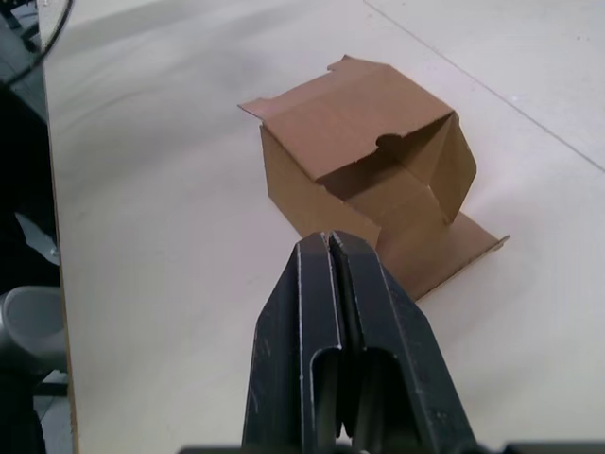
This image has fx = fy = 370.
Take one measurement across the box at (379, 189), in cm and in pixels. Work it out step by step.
Actual size ≈ 15.9 cm
Opposite edges: (325, 75), (428, 292)
Size in pixels = sqrt((428 - 325)^2 + (292 - 75)^2) = 240 px
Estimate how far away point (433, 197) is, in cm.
25.7
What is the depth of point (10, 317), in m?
0.39
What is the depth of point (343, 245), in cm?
8.1
